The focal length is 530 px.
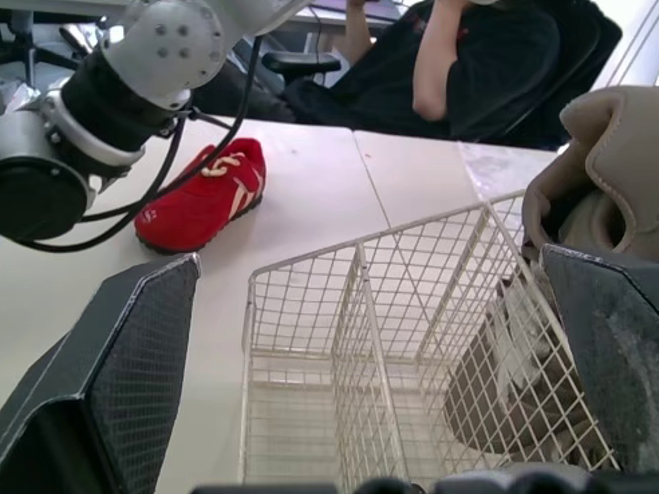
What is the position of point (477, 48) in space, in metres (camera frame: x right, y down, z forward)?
(0.272, -0.365, 0.955)

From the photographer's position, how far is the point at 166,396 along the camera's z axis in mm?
83

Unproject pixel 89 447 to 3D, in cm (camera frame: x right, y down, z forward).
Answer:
(-2.9, 2.4, 6.2)

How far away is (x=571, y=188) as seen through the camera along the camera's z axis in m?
0.226

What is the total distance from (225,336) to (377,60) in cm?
84.6

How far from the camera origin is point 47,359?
0.213 ft

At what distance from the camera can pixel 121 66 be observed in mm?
275

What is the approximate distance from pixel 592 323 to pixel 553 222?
0.171 metres

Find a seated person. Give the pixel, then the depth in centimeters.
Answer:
[481,42], 95.8 centimeters

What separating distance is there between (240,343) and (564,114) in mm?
308

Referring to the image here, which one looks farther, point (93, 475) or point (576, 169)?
point (576, 169)

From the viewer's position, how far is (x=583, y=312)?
8.7cm

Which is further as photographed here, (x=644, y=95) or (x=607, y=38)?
(x=607, y=38)

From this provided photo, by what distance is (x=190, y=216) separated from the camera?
478 mm

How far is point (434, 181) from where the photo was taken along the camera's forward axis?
0.693m

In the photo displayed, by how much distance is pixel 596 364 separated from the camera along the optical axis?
0.082 metres

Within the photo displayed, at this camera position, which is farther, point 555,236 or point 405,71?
point 405,71
